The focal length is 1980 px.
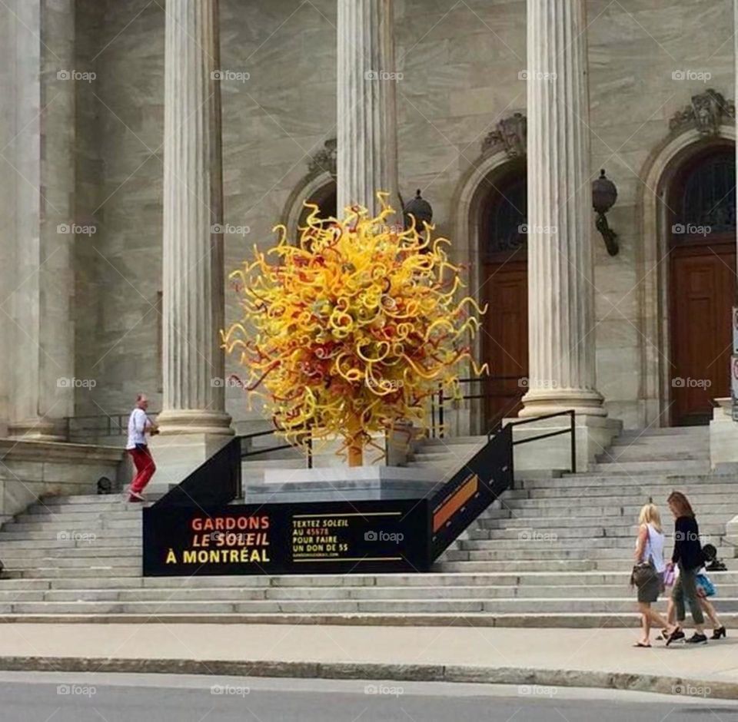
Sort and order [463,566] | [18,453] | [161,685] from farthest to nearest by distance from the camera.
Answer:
[18,453] → [463,566] → [161,685]

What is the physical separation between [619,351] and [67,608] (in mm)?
12023

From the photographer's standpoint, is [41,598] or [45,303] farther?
[45,303]

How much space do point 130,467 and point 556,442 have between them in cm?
846

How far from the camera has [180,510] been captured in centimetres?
2647

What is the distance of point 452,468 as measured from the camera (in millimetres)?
29094

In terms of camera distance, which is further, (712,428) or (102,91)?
(102,91)

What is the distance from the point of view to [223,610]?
24344 millimetres

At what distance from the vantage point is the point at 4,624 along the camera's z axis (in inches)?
1000

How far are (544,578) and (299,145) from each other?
16.0 metres

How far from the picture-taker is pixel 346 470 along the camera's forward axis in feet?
86.9

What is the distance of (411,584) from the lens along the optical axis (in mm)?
24016

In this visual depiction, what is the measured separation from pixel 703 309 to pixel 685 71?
4.06 m

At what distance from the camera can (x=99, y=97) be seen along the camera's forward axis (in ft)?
127

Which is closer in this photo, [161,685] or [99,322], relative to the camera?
[161,685]

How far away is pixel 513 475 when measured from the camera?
27.8 meters

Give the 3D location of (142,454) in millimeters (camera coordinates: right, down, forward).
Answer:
(-3452, 1424, 30219)

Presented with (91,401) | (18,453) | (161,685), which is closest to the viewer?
(161,685)

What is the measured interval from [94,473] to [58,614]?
7955mm

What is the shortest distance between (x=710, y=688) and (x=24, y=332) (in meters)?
21.7

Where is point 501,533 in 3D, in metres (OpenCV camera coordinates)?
(1.72, 2.24, 25.77)

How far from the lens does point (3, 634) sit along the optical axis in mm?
23609

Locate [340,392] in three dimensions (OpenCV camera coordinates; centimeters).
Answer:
(-39, 44, 2705)
